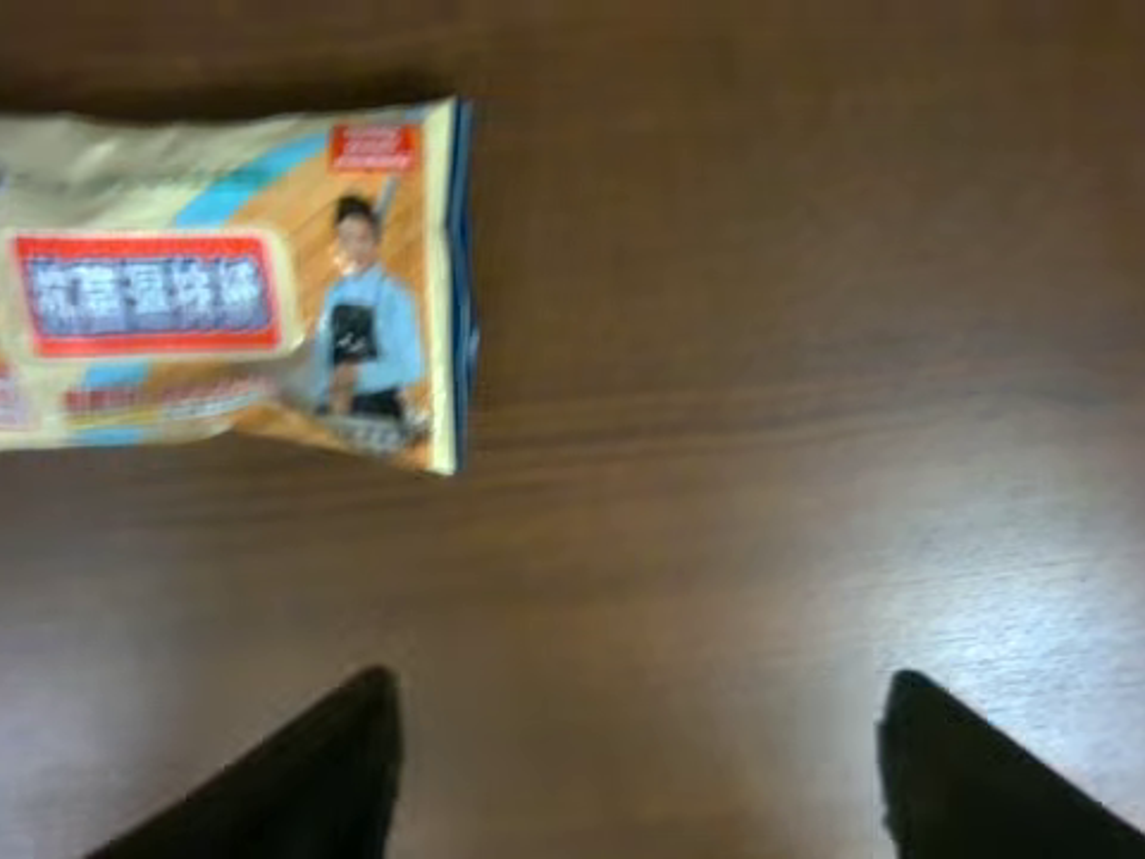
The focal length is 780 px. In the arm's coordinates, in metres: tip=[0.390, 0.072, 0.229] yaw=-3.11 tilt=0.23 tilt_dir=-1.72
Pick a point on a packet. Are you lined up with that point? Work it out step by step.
Packet: at (180, 287)
Spot straight below the gripper: (617, 393)
Error right in the image: about -0.155 m
Error up in the image: about 0.046 m
Image right, in the arm's axes = (cos(yaw), sin(yaw)) = (cos(-3.11), sin(-3.11)) = (-1.000, -0.032)
Image up, in the arm's axes = (-sin(yaw), cos(yaw)) = (0.032, -1.000)
Move = error right * image right + error up * image up = -0.155 * (-1.000, -0.032) + 0.046 * (0.032, -1.000) = (0.156, -0.041) m
Target = tip + move = (0.390, 0.072) + (0.156, -0.041) = (0.546, 0.031) m
Length of the move = sqrt(0.156^2 + (-0.041)^2) = 0.161 m
Lined up (within 0.02 m)? 0.161 >= 0.02, so no
